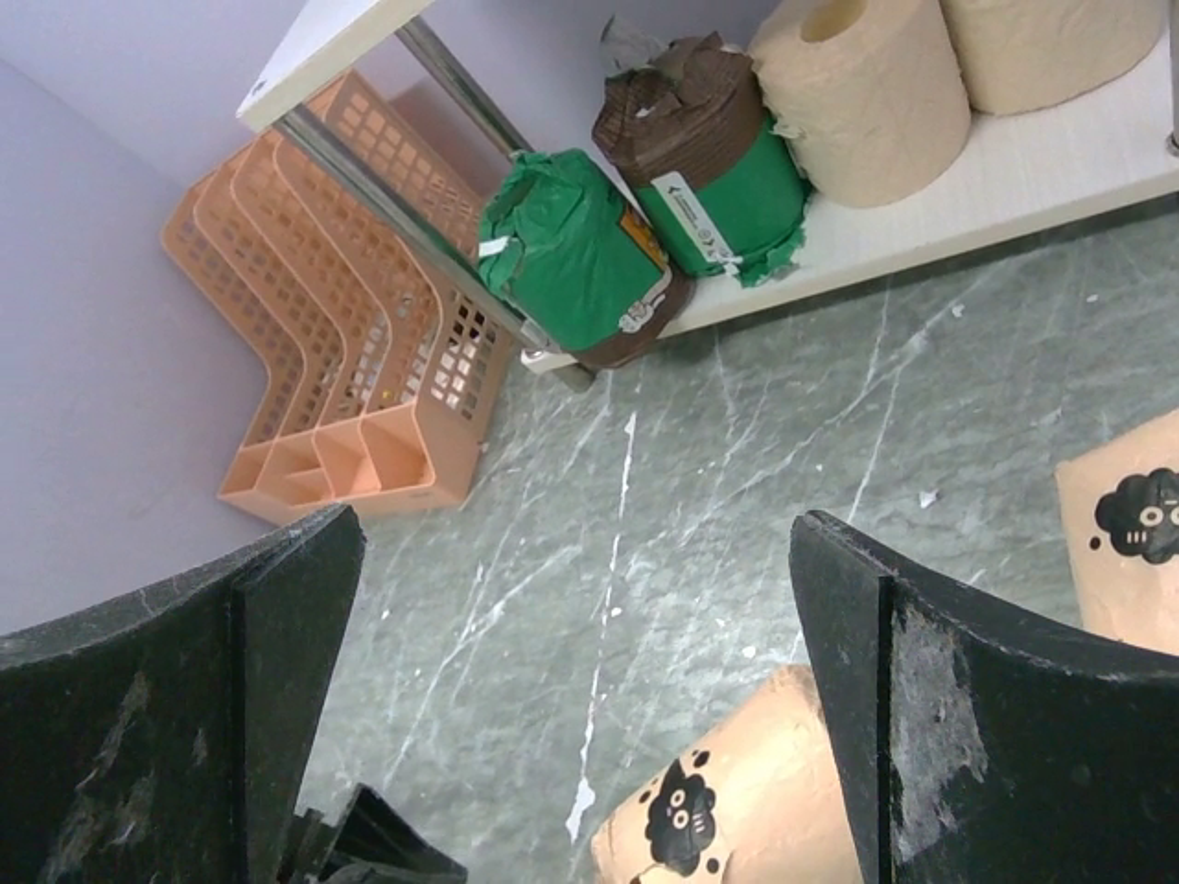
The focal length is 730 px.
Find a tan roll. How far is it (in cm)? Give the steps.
Position in the image: (861, 81)
Edges: (778, 119), (956, 66)
Size in pixels = √((956 − 778)² + (119 − 66)²) = 186 px
True size ≈ 10.8 cm
Depth = focal length × true size ÷ size in pixels = 730 × 10.8 ÷ 186 = 42.4 cm
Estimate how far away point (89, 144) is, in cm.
79.9
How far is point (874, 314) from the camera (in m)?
0.525
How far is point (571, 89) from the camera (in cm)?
70.5
